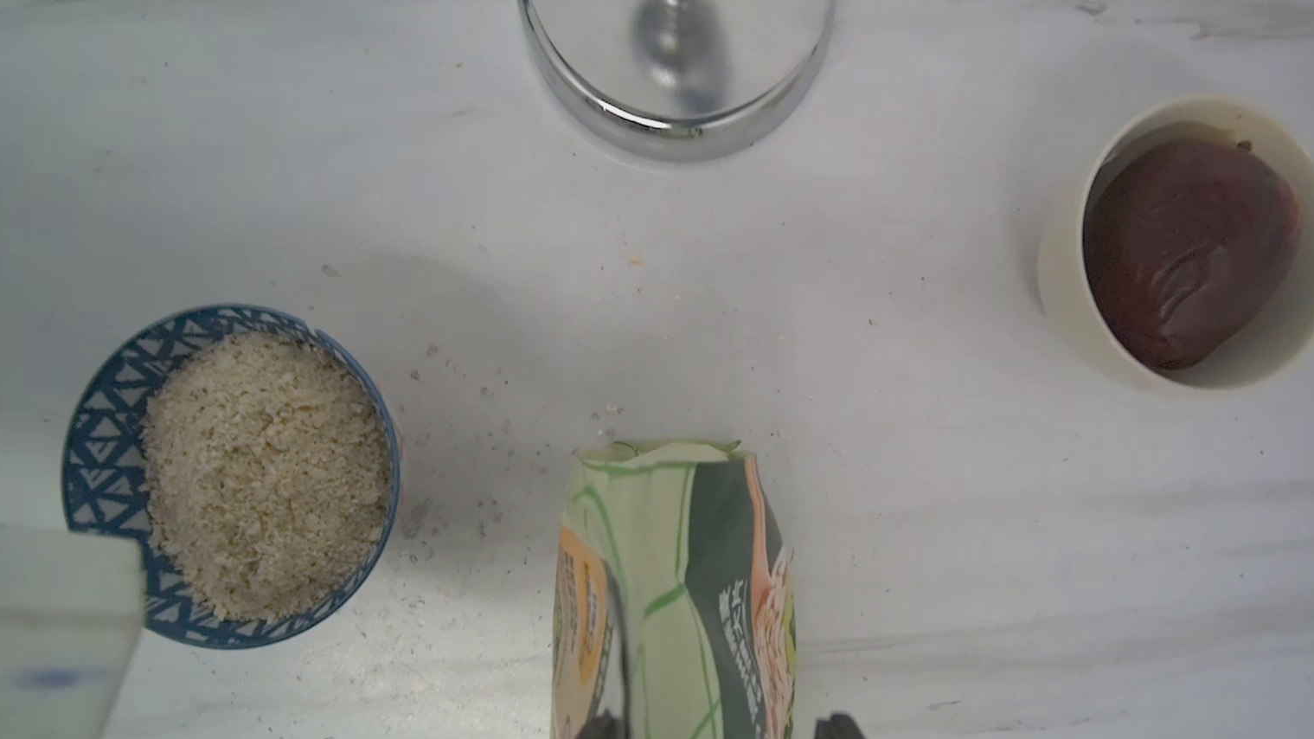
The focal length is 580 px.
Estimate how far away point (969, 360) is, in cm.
29.1
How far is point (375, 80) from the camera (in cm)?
27.6
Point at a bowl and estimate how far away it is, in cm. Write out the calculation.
Location: (105, 496)
Opposite edges: (130, 339), (340, 606)
Size in pixels = √((340 − 130)² + (606 − 339)²) = 340 px
True size ≈ 11.9 cm
Distance from the camera = focal length × true size / size in pixels = 580 × 11.9 / 340 = 20.3 cm
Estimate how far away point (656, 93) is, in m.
0.267
